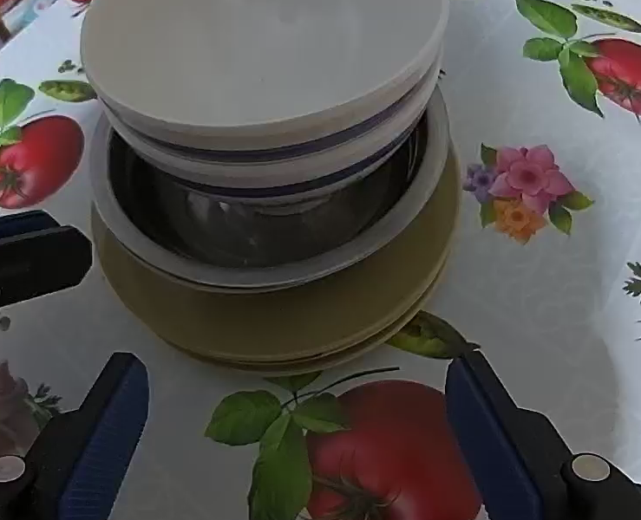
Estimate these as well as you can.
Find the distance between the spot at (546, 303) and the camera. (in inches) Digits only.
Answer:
8.0
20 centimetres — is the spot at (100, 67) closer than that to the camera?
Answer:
yes
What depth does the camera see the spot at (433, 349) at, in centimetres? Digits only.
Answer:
20.0
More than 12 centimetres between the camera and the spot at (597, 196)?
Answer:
yes
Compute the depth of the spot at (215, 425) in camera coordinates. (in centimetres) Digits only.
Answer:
19.2
